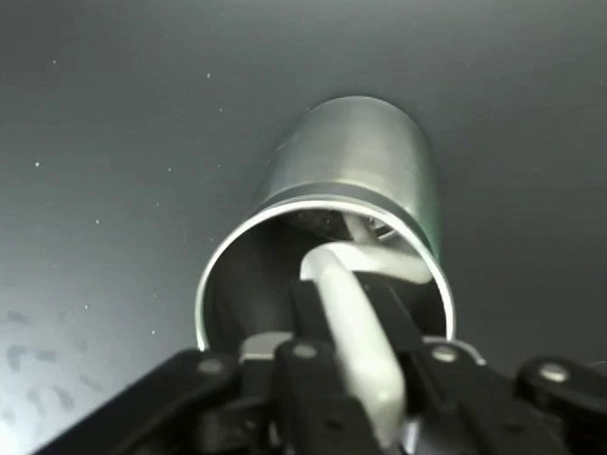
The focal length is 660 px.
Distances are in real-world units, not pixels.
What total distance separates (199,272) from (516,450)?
1.284ft

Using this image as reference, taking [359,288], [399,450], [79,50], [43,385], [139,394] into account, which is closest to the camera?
[139,394]

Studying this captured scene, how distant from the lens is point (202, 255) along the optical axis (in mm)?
468

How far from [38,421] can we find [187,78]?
1.045 feet

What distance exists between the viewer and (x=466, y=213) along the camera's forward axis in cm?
43.8

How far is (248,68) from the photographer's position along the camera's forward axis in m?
0.425

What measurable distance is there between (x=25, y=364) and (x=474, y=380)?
0.478 m

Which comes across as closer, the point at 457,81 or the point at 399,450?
the point at 399,450

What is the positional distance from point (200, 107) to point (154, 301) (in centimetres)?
15.0

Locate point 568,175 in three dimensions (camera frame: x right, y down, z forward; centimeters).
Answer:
(15.9, -3.1, 42.5)

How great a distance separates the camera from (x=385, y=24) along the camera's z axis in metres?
0.409

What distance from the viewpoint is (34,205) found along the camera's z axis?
471mm

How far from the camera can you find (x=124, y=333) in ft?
1.622

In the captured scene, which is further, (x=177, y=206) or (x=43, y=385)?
(x=43, y=385)

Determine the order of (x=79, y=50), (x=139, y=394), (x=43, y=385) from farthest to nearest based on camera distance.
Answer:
(x=43, y=385) > (x=79, y=50) > (x=139, y=394)

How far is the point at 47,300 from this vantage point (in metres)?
0.494

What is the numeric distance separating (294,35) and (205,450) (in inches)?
13.36

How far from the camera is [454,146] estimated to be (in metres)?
0.426

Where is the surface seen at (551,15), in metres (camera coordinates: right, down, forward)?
(0.139, -0.120, 0.399)

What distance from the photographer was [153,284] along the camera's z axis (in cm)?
47.8

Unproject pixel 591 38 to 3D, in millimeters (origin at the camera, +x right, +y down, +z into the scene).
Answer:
(161, -107, 401)

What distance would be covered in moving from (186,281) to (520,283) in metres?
0.227

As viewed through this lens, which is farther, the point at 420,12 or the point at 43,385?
the point at 43,385
